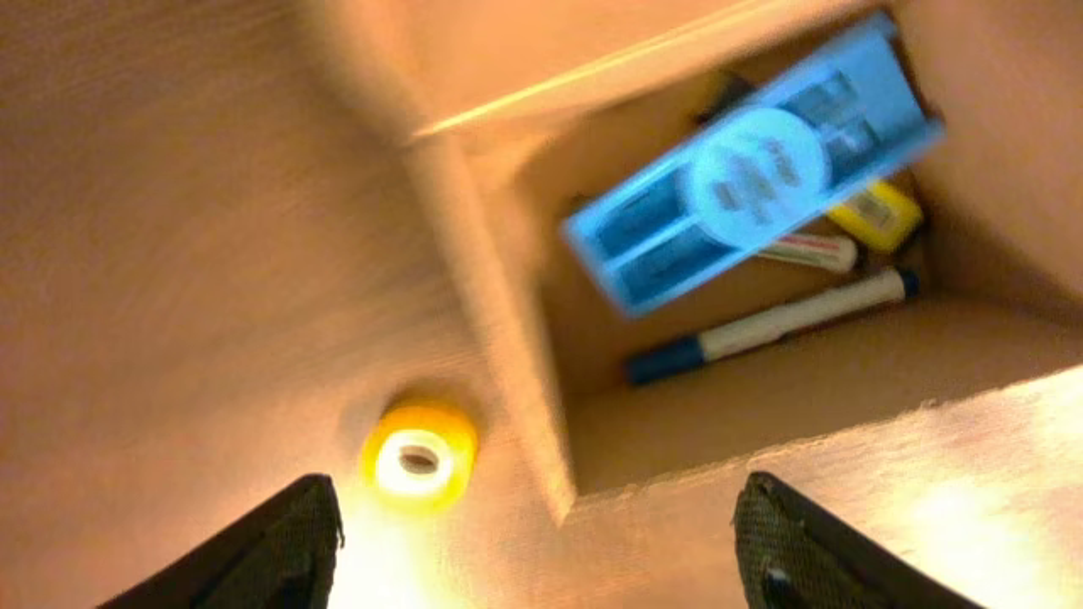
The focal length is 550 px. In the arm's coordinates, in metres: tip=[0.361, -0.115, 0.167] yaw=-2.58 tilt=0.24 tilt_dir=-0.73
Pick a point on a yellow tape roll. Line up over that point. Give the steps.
Yellow tape roll: pixel (418, 449)
Where the gripper would land: (567, 295)
Offset right in the picture ≈ -0.075 m
Offset up in the picture ≈ -0.079 m
Picture right, in the arm's axes = (cos(yaw), sin(yaw)) = (cos(-2.58), sin(-2.58)) = (-0.846, -0.533)
Picture up, in the arm's axes = (-sin(yaw), cos(yaw)) = (0.533, -0.846)
Move = offset right · picture right + offset up · picture up = -0.075 · (-0.846, -0.533) + (-0.079) · (0.533, -0.846) = (0.021, 0.107) m
Target = tip + move = (0.361, -0.115) + (0.021, 0.107) = (0.382, -0.008) m
Length of the move = √(0.021² + 0.107²) = 0.109 m
Lined up already (within 0.02 m)? 0.109 ≥ 0.02, so no
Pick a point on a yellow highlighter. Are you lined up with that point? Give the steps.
Yellow highlighter: pixel (877, 217)
Where the gripper would land: (567, 295)
Offset right in the picture ≈ 0.137 m
Offset up in the picture ≈ 0.041 m
Picture right, in the arm's axes = (cos(yaw), sin(yaw)) = (cos(-2.58), sin(-2.58)) = (-0.846, -0.533)
Picture up, in the arm's axes = (-sin(yaw), cos(yaw)) = (0.533, -0.846)
Move = offset right · picture right + offset up · picture up = 0.137 · (-0.846, -0.533) + 0.041 · (0.533, -0.846) = (-0.094, -0.108) m
Target = tip + move = (0.361, -0.115) + (-0.094, -0.108) = (0.267, -0.223) m
Length of the move = √((-0.094)² + (-0.108)²) = 0.143 m
Lined up (within 0.02 m)? 0.143 ≥ 0.02, so no
